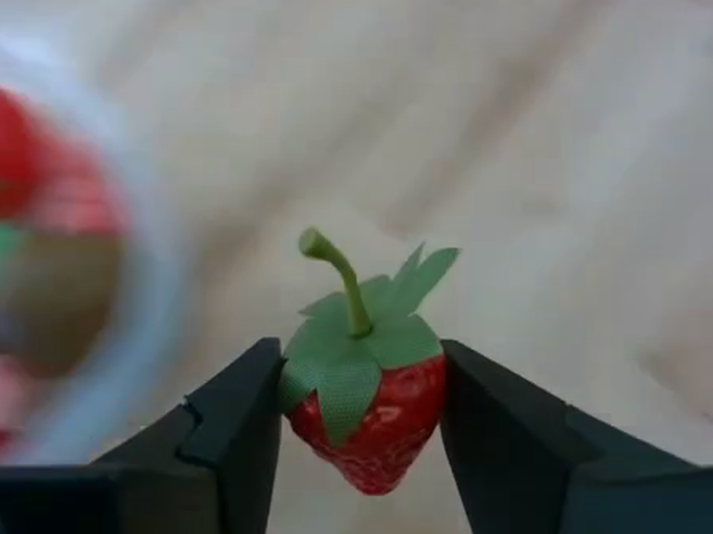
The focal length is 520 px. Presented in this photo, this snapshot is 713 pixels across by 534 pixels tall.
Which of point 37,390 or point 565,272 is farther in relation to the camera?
point 565,272

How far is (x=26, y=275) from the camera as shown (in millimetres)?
172

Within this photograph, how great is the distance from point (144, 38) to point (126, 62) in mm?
17

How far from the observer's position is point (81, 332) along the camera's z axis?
0.169 metres

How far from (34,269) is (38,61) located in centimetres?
14.6

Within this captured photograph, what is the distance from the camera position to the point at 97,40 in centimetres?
26.0

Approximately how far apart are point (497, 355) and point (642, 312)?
0.213ft

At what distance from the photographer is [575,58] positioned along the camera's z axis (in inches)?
10.47

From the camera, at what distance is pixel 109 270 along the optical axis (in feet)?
0.577

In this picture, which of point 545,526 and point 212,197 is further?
point 212,197

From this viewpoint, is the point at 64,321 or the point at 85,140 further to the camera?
the point at 85,140

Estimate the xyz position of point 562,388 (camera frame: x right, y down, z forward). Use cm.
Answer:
(8.3, 4.9, 21.6)

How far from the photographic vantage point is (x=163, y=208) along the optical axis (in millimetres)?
233

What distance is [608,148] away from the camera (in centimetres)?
25.1

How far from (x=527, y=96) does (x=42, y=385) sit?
24.7 centimetres

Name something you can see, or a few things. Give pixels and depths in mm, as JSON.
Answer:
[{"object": "strawberry", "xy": [365, 398], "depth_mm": 87}, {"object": "tupperware", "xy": [140, 325], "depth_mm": 174}]

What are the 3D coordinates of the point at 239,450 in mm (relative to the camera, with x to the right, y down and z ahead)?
(-15, 24, 65)

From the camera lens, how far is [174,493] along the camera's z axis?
0.143ft
